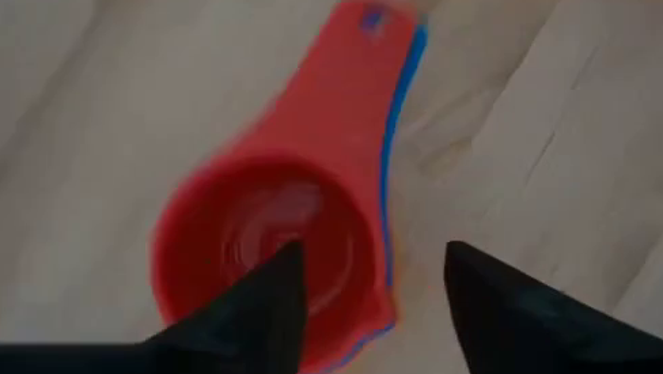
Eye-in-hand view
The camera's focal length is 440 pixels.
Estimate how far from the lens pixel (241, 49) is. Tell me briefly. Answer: 200mm from the camera.
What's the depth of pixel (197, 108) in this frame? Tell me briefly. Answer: Depth: 201mm.
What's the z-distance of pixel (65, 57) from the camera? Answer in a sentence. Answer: It's roughly 205mm from the lens.
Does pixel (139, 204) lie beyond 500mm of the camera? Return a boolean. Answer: False
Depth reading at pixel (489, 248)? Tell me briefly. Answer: 191mm or so.
